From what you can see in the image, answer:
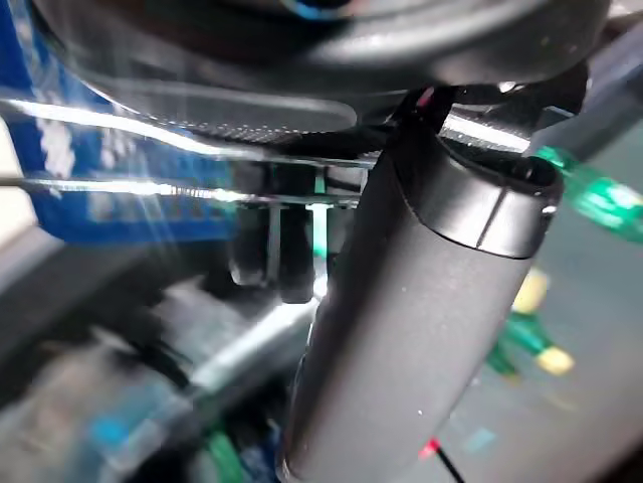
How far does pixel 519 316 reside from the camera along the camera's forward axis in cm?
44.8

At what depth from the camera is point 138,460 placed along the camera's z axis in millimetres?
549

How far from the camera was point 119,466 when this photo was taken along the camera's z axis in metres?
0.525

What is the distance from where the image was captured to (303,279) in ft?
0.581

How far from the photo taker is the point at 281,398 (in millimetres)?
665

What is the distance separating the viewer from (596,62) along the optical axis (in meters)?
0.491

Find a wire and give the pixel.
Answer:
[152, 185]

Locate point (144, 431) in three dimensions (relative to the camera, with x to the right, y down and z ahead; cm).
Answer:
(-27.8, 28.7, 49.3)

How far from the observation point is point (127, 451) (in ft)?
1.664

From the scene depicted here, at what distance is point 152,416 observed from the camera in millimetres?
487
